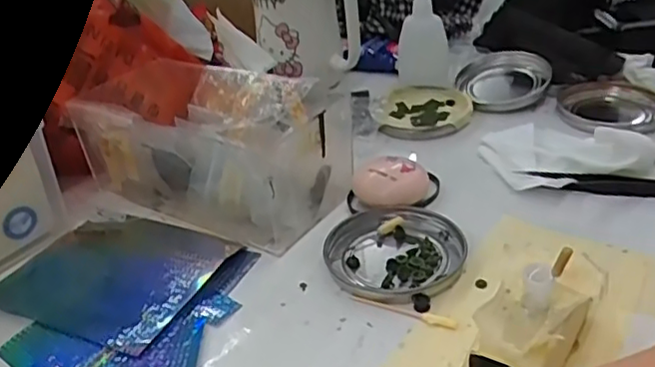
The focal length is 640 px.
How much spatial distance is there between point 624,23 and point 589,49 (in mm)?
73

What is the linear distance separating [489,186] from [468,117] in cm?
9.8

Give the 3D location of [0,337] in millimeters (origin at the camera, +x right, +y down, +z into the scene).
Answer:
(-172, 81, 335)

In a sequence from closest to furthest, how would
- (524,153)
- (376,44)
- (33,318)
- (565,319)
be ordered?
(565,319), (33,318), (524,153), (376,44)

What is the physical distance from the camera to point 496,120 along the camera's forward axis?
0.497 meters

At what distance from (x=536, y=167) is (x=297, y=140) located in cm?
17.0

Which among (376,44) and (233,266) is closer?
(233,266)

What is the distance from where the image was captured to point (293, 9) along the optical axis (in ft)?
1.749

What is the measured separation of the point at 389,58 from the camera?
23.64 inches

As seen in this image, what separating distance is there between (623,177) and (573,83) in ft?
0.496

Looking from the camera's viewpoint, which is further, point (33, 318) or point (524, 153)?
point (524, 153)

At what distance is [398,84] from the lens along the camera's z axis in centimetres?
58.2

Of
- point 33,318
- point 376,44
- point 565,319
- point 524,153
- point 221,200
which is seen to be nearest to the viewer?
point 565,319

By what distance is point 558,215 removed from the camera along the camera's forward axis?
0.404 metres

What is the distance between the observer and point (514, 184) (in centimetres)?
42.1

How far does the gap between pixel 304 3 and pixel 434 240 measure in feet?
0.834

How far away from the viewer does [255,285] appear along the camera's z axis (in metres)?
0.362

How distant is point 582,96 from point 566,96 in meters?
0.017

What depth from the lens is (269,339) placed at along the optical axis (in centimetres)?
32.7

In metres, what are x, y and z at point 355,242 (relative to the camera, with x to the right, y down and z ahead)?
(0.017, 0.036, 0.384)

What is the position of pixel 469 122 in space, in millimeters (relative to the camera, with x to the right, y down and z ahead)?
(112, -48, 503)

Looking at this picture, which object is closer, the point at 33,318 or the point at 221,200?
the point at 33,318

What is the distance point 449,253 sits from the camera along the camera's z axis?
368 mm
